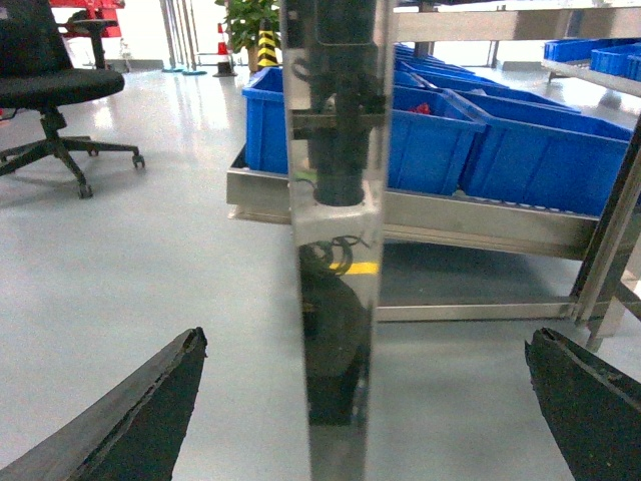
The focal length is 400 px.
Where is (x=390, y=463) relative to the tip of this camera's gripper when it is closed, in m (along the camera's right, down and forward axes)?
(0.093, 0.333, 0.558)

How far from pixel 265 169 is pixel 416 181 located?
0.318 m

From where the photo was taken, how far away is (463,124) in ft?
2.553

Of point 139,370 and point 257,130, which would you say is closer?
point 139,370

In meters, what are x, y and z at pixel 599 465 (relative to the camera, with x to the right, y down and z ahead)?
(0.053, 0.042, 0.078)

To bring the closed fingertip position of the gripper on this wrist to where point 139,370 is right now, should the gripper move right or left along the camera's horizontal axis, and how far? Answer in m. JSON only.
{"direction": "left", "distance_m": 0.049}

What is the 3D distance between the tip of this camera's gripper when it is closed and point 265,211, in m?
0.752

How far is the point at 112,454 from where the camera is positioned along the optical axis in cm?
6.7

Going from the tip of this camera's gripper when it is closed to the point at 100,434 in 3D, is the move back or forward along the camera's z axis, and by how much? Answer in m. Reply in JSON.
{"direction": "back", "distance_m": 0.035}

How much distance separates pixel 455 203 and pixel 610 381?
788mm

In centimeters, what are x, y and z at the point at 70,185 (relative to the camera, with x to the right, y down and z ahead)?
(-110.5, -27.2, 169.4)

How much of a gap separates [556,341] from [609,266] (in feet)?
2.861

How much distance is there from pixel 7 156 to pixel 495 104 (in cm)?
212.4

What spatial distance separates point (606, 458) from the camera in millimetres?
76

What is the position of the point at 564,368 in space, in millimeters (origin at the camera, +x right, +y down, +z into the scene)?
(50, 25, 85)

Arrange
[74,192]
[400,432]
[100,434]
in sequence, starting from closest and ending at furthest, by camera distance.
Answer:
[100,434], [400,432], [74,192]

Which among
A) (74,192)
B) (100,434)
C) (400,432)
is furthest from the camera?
(74,192)

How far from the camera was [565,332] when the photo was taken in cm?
92.4

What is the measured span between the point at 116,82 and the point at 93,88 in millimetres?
110

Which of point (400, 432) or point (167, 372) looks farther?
point (400, 432)

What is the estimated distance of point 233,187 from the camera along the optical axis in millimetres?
807

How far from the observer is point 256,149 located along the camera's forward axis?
816 millimetres

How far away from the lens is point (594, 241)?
0.833m

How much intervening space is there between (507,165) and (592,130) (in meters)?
0.450

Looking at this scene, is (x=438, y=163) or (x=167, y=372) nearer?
(x=167, y=372)

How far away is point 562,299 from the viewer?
93.4 cm

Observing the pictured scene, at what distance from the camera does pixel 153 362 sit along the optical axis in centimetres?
8.5
